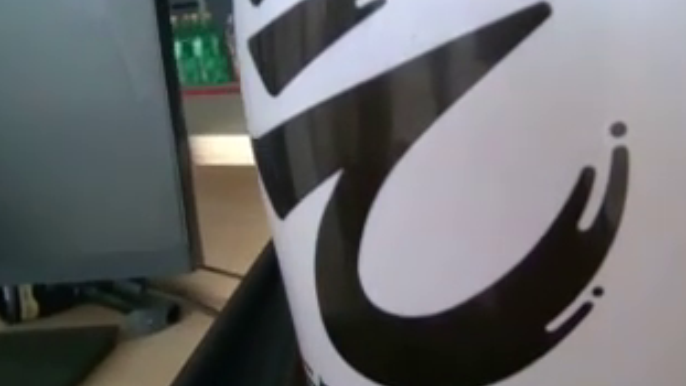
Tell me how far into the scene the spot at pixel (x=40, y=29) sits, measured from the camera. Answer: 49.1cm
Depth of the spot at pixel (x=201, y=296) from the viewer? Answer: 68.0cm
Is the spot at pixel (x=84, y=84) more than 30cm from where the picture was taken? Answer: yes
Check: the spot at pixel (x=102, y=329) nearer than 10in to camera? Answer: no
